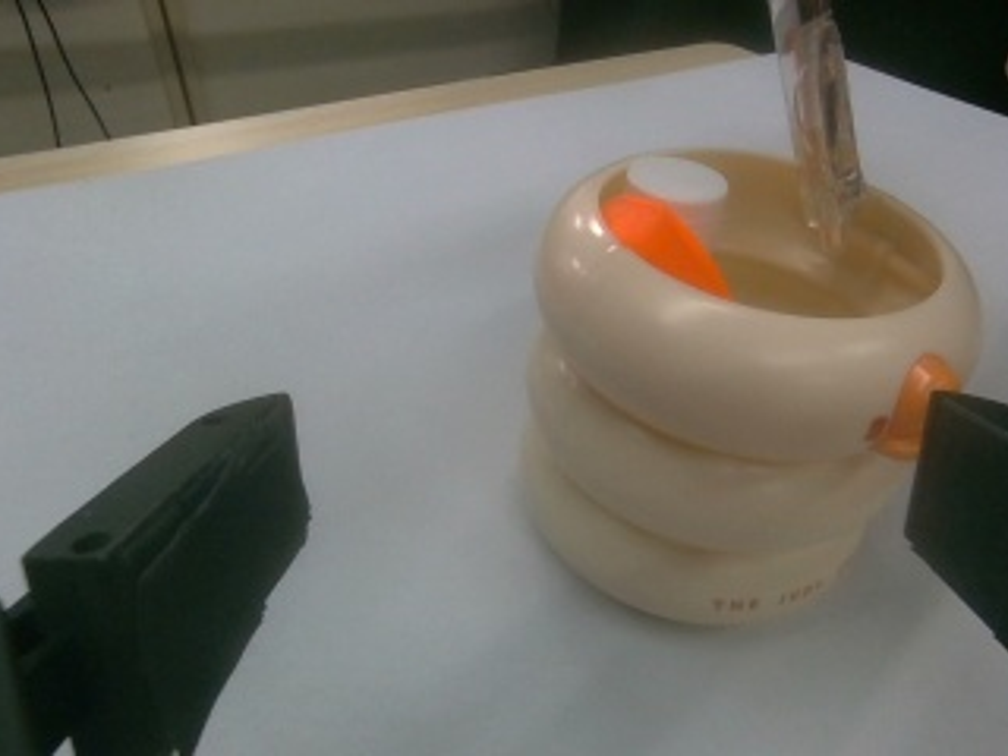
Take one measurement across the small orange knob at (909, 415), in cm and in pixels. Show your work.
True size ≈ 2.1 cm
Opposite edges: (886, 455), (942, 360)
Apparent size = sqrt((942 - 886)^2 + (455 - 360)^2) = 110 px
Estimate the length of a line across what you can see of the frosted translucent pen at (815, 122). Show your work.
True size ≈ 1.3 cm
Opposite edges: (792, 127), (851, 117)
Apparent size = sqrt((851 - 792)^2 + (127 - 117)^2) = 60 px
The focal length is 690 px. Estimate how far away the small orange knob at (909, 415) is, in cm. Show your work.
Distance = focal length * true size / apparent size = 690 * 2.1 / 110 = 13.2 cm
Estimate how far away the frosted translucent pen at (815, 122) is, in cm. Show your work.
Distance = focal length * true size / apparent size = 690 * 1.3 / 60 = 14.9 cm
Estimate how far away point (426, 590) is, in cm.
19.1
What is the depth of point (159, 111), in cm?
131.5
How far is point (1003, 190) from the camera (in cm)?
42.6
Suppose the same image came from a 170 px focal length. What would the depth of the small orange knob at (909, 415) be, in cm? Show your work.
Distance = focal length * true size / apparent size = 170 * 2.1 / 110 = 3.2 cm
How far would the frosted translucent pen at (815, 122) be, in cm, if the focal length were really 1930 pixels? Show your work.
Distance = focal length * true size / apparent size = 1930 * 1.3 / 60 = 41.8 cm
